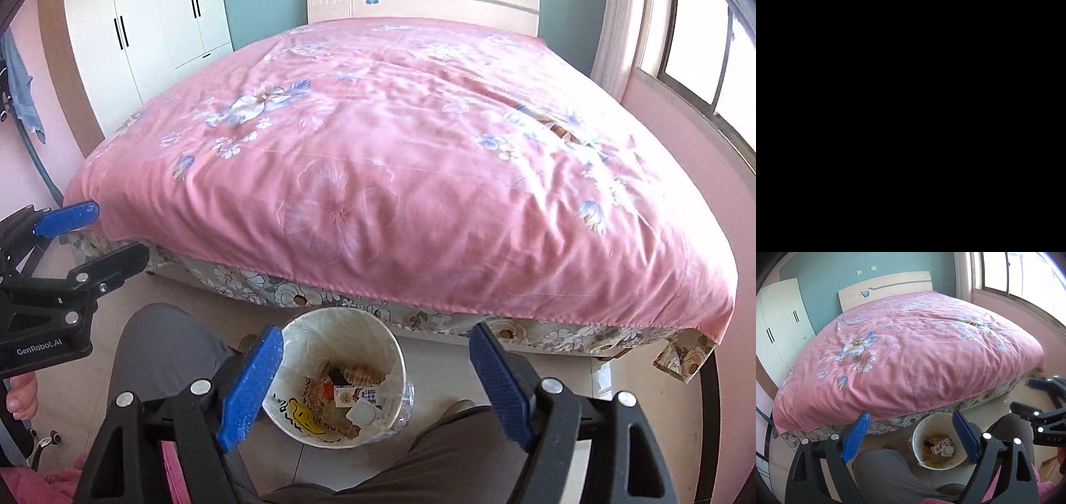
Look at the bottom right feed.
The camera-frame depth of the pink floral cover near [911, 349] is 39.2 cm.
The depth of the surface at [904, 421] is 46.1 cm.
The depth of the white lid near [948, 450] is 55.4 cm.
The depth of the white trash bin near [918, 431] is 48.3 cm.
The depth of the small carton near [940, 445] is 58.8 cm.
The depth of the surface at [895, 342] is 44.9 cm.
